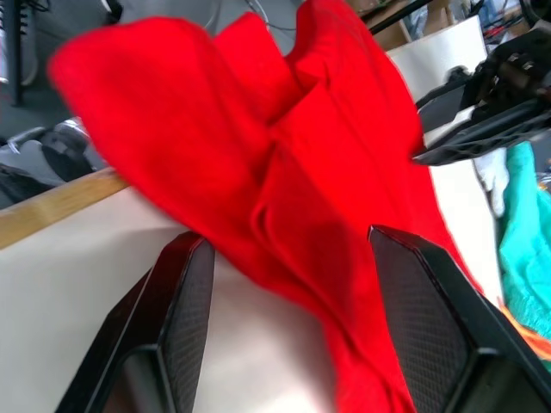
- Please report the distance between the lens and point (525, 76). Roughly is fine.
- ~18 centimetres.
- Is point (379, 59) further away from the camera than point (174, 41)? Reply YES or NO.
- YES.
- what is distance between point (40, 224) and point (459, 89)
Roughly is fine.
- ~22 centimetres.
- distance camera point (421, 244)
Roughly is fine.
- ~8 centimetres.
- Estimate the camera's range to point (40, 224). Roughly is fine.
- ~8 centimetres.
